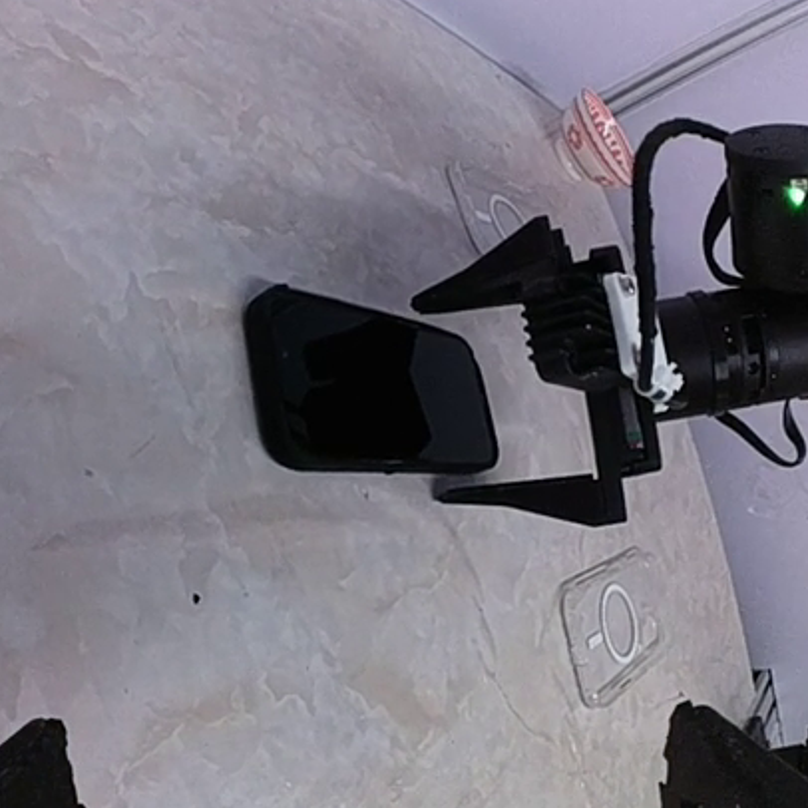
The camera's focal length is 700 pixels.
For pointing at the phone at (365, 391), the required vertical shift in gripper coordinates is down.
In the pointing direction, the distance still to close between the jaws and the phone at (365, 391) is 214 mm.
